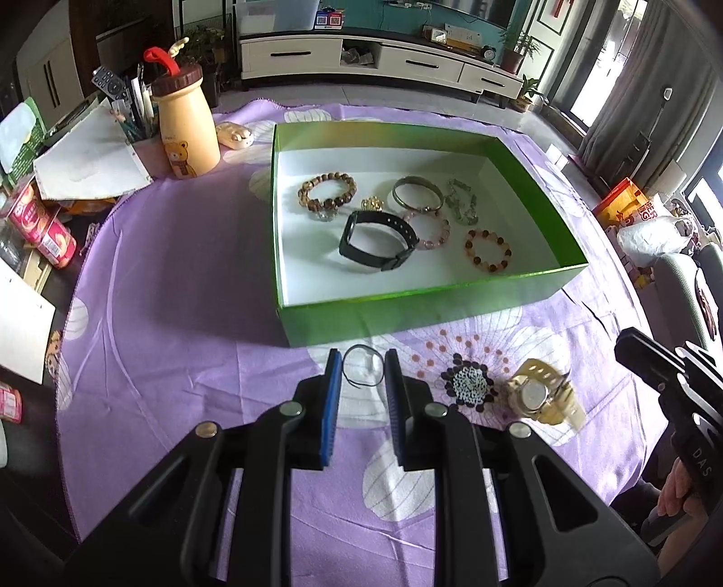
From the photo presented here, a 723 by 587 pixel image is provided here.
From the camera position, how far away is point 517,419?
0.643 ft

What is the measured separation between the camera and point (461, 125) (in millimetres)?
447

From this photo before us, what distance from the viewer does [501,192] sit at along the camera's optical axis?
312 mm

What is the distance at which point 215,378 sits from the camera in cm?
18.3

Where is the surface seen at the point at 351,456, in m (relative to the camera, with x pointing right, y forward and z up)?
(-0.007, 0.171, -0.121)

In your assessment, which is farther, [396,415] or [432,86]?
[432,86]

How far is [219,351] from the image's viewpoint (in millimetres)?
194

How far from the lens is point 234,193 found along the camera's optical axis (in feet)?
0.91

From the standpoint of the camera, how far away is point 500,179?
1.011 feet

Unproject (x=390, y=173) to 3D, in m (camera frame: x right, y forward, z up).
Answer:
(0.036, 0.323, 0.140)

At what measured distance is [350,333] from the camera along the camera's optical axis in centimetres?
19.8

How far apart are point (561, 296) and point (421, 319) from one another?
0.21 metres

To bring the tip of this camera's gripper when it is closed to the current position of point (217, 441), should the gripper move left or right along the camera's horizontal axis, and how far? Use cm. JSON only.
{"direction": "left", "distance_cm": 4.1}

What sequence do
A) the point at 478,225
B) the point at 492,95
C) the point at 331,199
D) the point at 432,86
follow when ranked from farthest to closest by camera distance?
the point at 492,95 → the point at 432,86 → the point at 478,225 → the point at 331,199

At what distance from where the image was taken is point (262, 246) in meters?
0.25

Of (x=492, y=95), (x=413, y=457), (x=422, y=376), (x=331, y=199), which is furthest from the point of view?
(x=492, y=95)

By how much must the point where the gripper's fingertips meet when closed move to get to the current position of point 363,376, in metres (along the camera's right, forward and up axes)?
(0.002, 0.073, -0.034)

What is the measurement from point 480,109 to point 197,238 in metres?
2.17

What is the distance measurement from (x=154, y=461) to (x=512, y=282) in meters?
0.31

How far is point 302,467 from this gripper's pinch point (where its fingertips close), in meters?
0.07

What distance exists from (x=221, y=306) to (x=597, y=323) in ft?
1.41

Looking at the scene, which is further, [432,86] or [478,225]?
[432,86]

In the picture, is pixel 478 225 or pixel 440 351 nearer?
pixel 440 351

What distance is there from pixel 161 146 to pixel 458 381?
0.41 meters

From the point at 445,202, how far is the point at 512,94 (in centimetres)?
221.5

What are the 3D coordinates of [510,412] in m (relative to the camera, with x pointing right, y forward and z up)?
(0.131, 0.199, -0.110)

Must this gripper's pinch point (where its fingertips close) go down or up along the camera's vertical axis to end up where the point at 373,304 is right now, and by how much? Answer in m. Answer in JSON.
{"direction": "up", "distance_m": 0.025}
